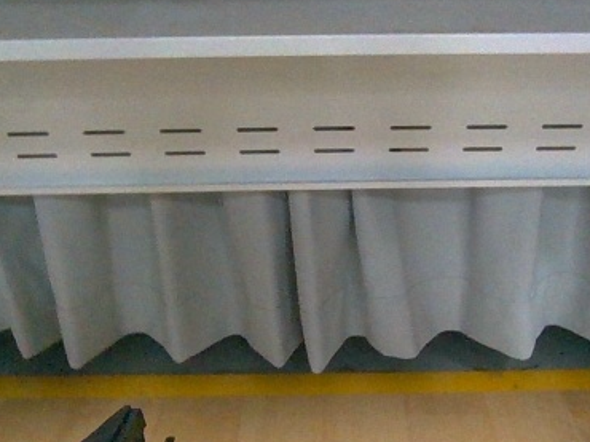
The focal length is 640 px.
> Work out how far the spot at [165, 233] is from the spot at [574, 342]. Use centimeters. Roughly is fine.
approx. 66 cm
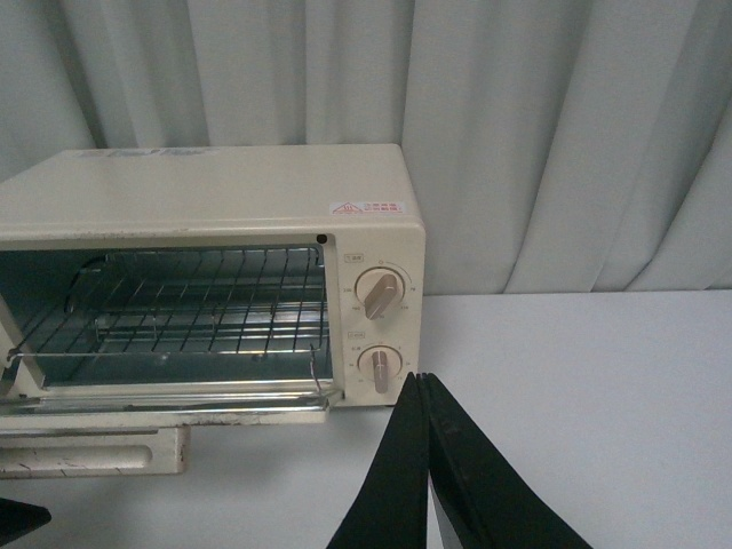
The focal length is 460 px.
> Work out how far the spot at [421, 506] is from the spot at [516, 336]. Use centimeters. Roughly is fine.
approx. 50 cm
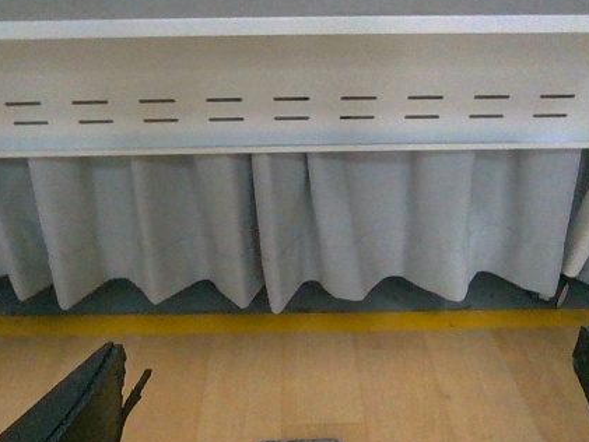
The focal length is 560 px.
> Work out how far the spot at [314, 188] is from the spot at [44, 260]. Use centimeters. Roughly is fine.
approx. 49 cm
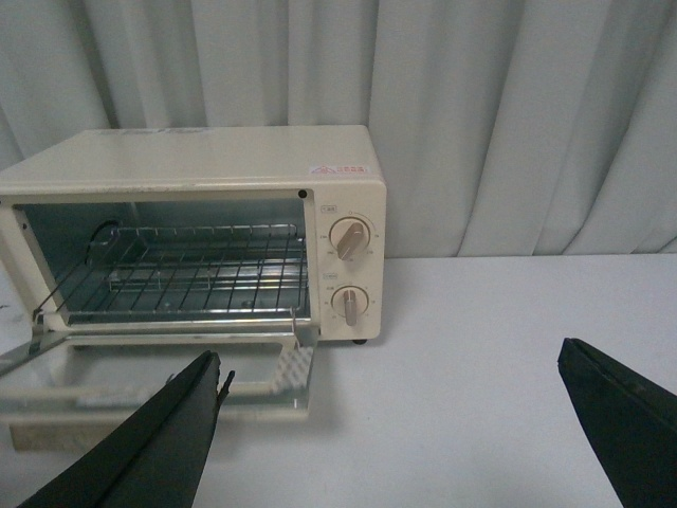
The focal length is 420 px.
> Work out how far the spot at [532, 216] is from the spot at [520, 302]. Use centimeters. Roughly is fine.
approx. 12 cm
